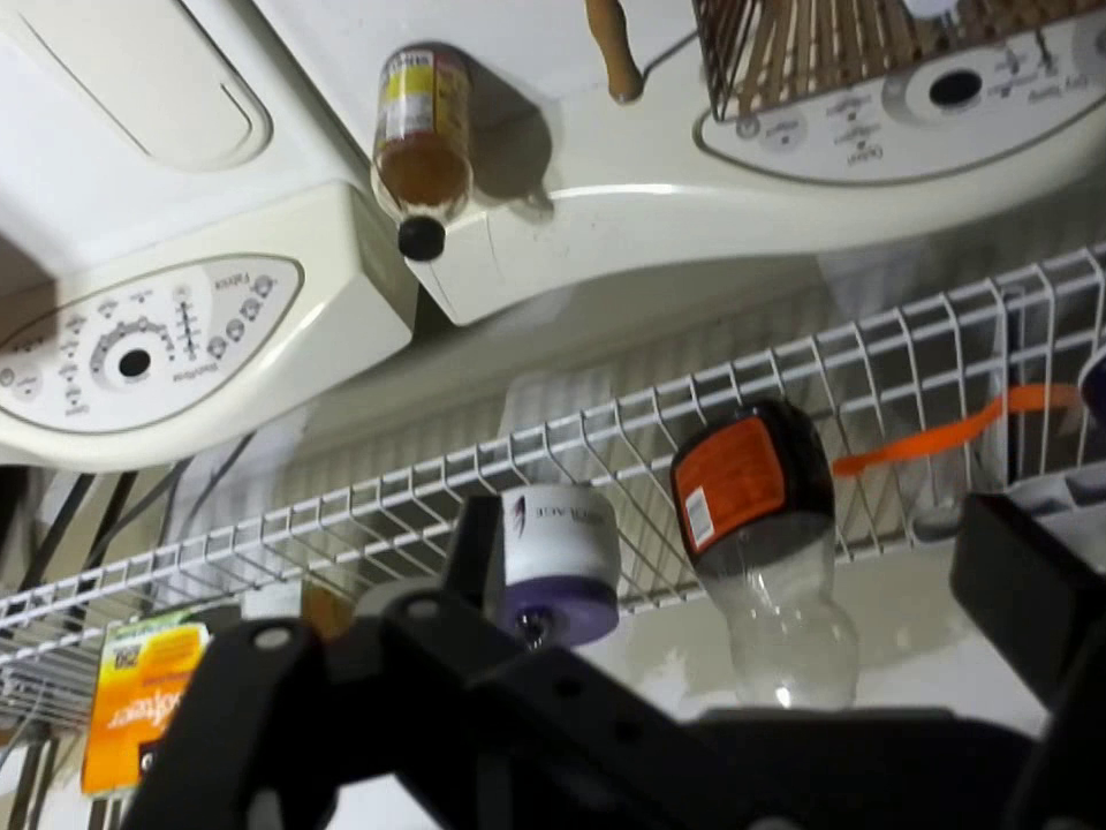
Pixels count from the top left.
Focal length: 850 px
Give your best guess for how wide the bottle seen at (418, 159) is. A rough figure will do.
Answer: It measures about 6 cm.
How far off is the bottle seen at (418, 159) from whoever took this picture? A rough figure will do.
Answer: 57 cm.
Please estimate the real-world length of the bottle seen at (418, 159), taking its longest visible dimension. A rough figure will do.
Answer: My estimate is 16 cm.
